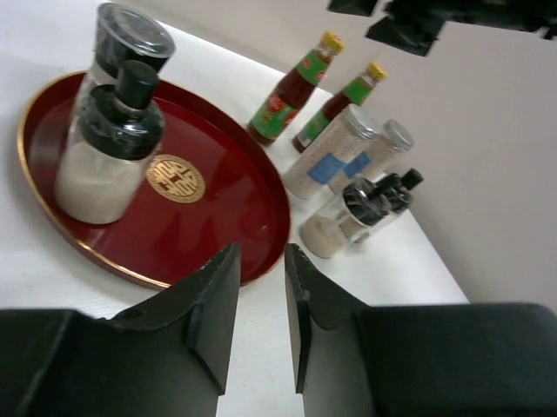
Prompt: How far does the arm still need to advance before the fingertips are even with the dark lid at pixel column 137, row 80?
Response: Approximately 12.5 cm

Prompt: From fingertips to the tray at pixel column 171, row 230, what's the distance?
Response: Approximately 21.7 cm

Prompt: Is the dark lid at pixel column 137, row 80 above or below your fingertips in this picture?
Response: Above

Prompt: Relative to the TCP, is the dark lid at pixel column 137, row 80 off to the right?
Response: Nope

